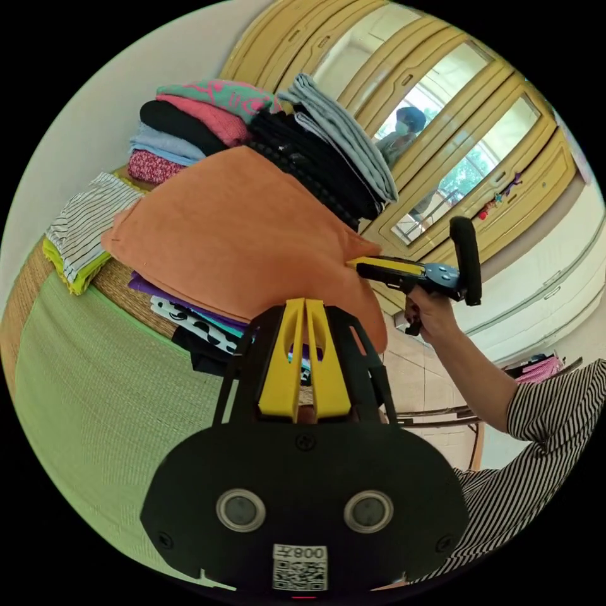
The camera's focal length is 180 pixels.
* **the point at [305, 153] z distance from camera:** 339 mm
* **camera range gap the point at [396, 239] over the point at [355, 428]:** 969 mm
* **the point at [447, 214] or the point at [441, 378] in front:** the point at [447, 214]
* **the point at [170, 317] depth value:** 268 mm
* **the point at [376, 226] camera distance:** 973 mm
